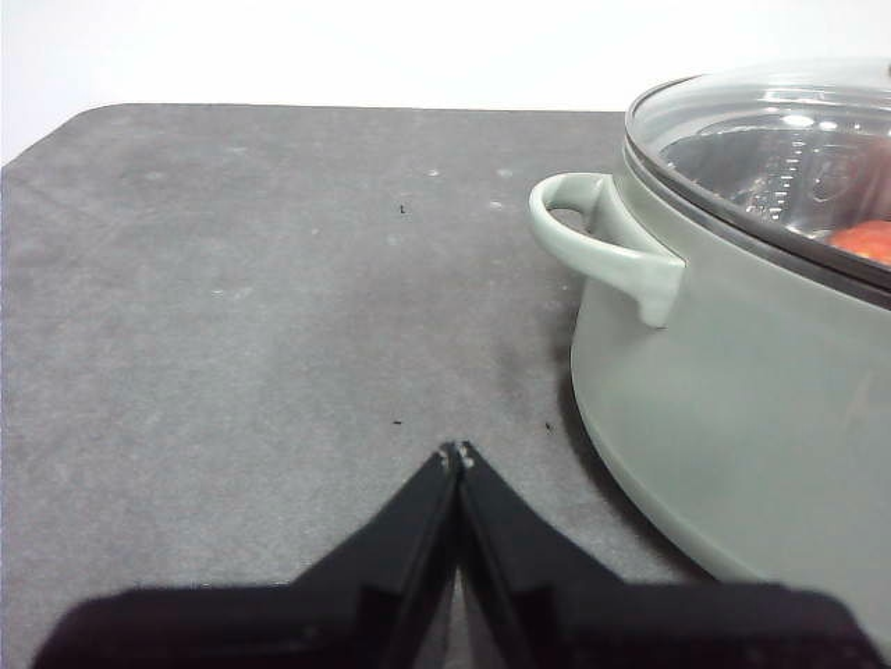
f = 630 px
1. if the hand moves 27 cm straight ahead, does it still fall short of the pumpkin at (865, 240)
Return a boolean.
false
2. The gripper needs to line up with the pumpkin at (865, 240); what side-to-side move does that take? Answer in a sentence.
The TCP must translate sideways to align with the pumpkin at (865, 240), by 17.0 cm right.
